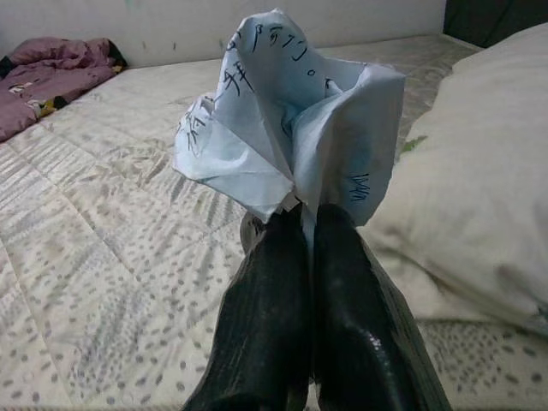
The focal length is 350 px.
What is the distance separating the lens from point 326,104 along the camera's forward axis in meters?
0.090

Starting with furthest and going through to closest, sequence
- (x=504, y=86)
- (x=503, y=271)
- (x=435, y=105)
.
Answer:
(x=435, y=105)
(x=504, y=86)
(x=503, y=271)

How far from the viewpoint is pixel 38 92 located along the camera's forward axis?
110.3 centimetres

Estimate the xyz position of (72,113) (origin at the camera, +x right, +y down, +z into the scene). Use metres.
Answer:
(-0.568, -0.256, 0.982)

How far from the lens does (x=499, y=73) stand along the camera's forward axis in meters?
0.388

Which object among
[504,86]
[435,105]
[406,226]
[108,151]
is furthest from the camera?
[108,151]

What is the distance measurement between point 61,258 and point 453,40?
1294 millimetres

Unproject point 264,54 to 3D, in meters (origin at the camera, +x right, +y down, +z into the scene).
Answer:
(-0.002, -0.038, 0.088)

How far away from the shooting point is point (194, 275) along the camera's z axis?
1.253 ft

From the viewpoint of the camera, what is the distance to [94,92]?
3.812 feet

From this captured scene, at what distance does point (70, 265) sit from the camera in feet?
1.381

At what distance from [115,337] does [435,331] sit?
28.6 cm

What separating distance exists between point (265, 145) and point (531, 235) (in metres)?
0.242

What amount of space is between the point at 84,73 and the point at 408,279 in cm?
135.0

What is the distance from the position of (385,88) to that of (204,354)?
27.9cm

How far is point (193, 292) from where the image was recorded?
362 mm

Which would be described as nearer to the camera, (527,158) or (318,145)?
(318,145)

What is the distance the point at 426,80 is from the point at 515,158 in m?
0.680

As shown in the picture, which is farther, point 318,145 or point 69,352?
point 69,352

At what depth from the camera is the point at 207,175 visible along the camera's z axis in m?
0.080

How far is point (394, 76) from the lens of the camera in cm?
9.0

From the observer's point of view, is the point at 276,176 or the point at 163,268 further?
the point at 163,268

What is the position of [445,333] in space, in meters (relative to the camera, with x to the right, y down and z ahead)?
(0.142, 0.107, 0.288)
